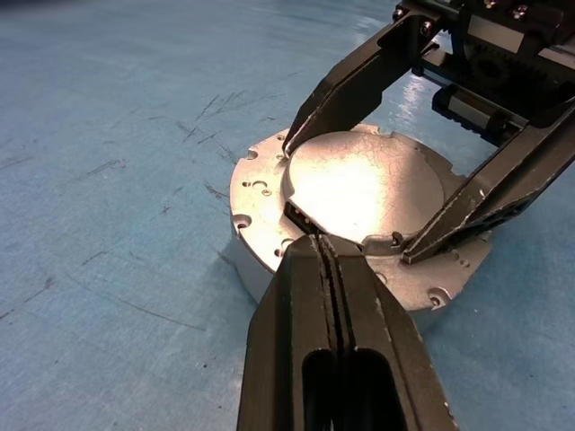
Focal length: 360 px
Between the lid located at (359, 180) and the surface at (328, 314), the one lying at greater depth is the lid located at (359, 180).
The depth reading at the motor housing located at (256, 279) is 0.114m.
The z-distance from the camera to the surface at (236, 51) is 0.349m.
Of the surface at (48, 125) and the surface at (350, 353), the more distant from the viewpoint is the surface at (48, 125).
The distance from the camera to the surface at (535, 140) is 0.102m.
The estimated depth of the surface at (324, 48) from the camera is 0.380m.
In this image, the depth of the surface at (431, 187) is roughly 0.123m.
